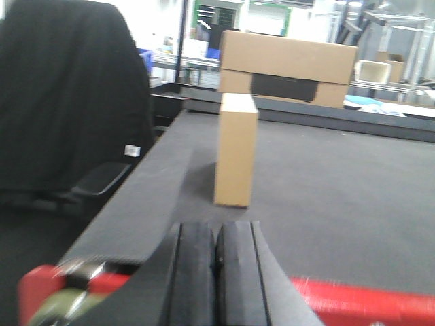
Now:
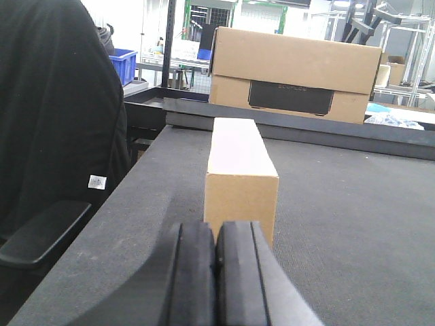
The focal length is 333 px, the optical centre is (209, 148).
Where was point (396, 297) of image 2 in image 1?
[333, 199]
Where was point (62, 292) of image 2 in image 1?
[137, 186]
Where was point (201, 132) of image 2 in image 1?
[211, 115]
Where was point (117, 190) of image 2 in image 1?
[155, 146]
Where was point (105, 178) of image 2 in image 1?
[137, 148]
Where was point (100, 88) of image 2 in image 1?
[133, 79]
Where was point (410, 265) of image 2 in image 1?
[349, 188]
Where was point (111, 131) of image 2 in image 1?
[142, 112]
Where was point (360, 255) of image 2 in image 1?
[317, 182]
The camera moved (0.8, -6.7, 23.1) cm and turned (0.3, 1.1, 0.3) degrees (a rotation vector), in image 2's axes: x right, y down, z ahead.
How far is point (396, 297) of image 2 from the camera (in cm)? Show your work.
In image 1: (333, 199)
Lens distortion: small
Without the rotation = (333, 199) rotated by (-0.3, -1.1, -0.3) degrees = (326, 200)
Shift in y = 200 - 297 = -97 px
Pixels from centre = 200 - 148 = 52 px
Depth = (focal length * move down - pixels from centre * move ahead) / shift = (333 * (-6.7) - 52 * 23.1) / (-97) = (-2231.1 - 1201.2) / (-97) = -3432.3 / (-97) = 35.4 cm
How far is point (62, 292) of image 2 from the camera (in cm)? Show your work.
In image 1: (137, 186)
Lens distortion: small
Without the rotation = (137, 186) rotated by (-0.3, -1.1, -0.3) degrees = (130, 188)
Shift in y = 188 - 292 = -104 px
Pixels from centre = 188 - 148 = 40 px
Depth = (focal length * move down - pixels from centre * move ahead) / shift = (333 * (-6.7) - 40 * 23.1) / (-104) = (-2231.1 - 924) / (-104) = -3155.1 / (-104) = 30.3 cm
